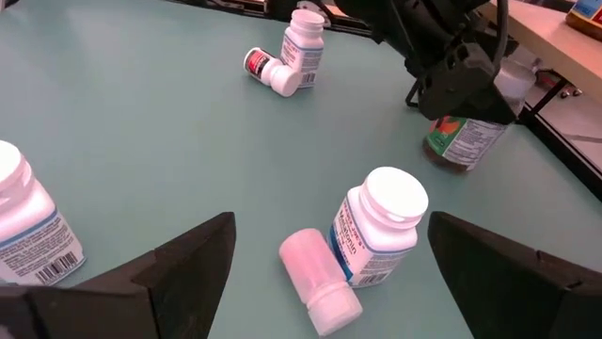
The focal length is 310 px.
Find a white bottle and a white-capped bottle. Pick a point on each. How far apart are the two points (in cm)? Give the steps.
White bottle: at (372, 235), depth ≈ 18.0 cm
White-capped bottle: at (302, 42), depth ≈ 35.3 cm
Offset in the image plane ≈ 19.1 cm
Depth offset = 35.3 - 18.0 = 17.3 cm
Straight-line distance = √(offset in the image plane² + depth offset²) = √(19.1² + 17.3²) = 25.8 cm
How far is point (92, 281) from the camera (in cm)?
6.0
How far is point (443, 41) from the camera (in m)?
0.253
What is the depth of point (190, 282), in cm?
7.3
